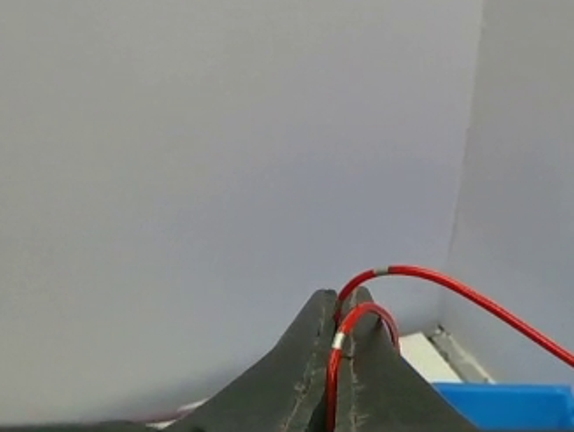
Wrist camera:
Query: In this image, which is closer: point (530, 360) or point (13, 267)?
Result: point (13, 267)
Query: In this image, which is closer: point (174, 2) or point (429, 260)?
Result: point (174, 2)
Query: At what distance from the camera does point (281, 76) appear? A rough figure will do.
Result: 67 centimetres
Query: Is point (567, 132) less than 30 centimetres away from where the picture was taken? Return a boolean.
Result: false
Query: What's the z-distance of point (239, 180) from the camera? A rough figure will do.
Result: 72 centimetres
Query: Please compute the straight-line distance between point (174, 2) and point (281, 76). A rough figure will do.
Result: 13 centimetres
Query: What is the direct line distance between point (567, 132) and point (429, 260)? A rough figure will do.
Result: 29 centimetres
